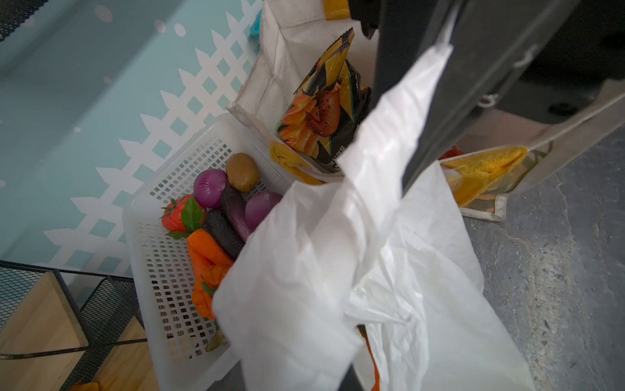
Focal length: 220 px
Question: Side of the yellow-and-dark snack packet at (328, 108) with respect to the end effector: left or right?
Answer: Right.

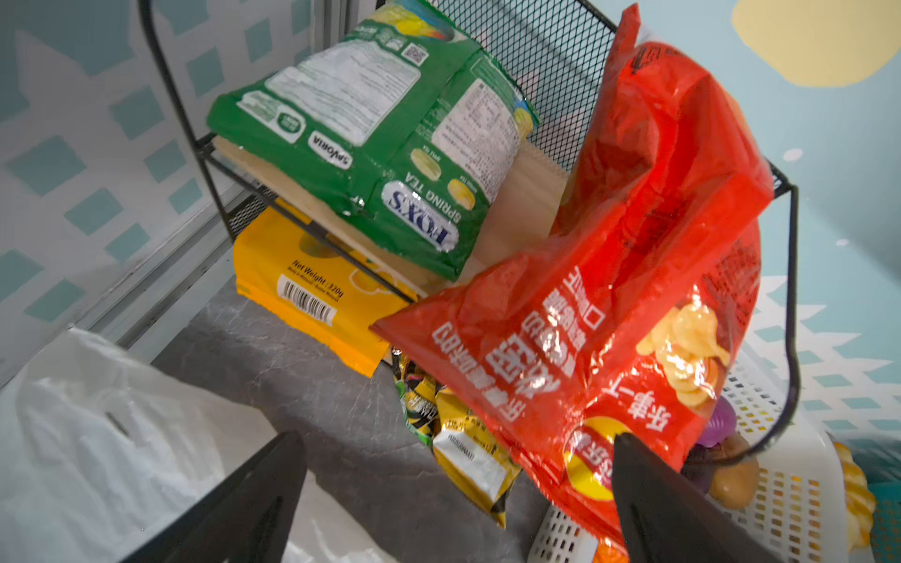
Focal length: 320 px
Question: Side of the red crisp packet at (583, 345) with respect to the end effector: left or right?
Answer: Right.

